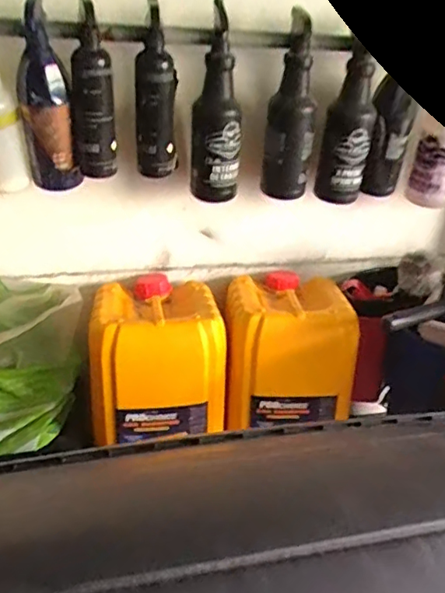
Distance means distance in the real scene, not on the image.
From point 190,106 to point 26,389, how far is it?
0.580 meters

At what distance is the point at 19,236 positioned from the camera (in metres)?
1.028

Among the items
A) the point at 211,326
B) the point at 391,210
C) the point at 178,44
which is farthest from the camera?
the point at 391,210

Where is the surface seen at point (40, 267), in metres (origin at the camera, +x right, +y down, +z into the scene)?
(-0.351, -0.055, 1.117)

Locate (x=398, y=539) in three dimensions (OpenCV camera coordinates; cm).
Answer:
(13.0, 17.9, 41.0)

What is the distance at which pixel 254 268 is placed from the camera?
118.3 centimetres

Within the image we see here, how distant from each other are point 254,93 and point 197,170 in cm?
18.3

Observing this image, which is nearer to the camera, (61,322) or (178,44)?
(178,44)

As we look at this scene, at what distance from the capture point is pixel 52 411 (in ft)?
3.374

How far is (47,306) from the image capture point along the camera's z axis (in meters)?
1.023

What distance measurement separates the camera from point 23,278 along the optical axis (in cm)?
108.3

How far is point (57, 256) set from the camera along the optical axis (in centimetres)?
111.0

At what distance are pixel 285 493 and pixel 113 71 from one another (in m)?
0.666

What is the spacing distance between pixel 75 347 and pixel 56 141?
376 mm

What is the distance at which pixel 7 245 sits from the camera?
104.2cm

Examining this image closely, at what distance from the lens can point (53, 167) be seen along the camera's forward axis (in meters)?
0.914

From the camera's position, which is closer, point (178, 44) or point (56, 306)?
point (178, 44)

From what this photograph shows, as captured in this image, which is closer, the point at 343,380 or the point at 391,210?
the point at 343,380

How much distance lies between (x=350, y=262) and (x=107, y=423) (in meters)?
0.632

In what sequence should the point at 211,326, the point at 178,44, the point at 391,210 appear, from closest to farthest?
the point at 178,44, the point at 211,326, the point at 391,210

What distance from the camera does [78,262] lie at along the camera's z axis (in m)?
1.146

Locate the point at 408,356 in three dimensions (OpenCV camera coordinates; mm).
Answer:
(410, 132, 1243)

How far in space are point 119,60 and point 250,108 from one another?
26.5 cm
